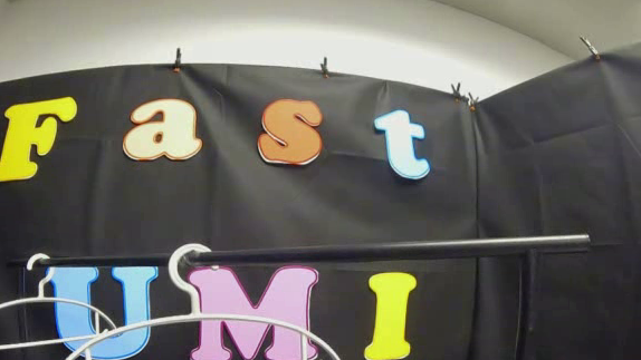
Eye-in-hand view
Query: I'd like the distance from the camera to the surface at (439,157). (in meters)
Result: 1.218 meters from the camera.
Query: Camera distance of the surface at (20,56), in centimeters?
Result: Looks like 105.3 centimeters.
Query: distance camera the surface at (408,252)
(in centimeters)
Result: Approximately 31.3 centimeters.
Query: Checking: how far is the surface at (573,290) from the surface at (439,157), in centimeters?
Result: 66.6 centimeters
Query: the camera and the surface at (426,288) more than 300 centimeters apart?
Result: No.
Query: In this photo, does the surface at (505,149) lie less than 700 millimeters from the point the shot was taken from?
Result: No.
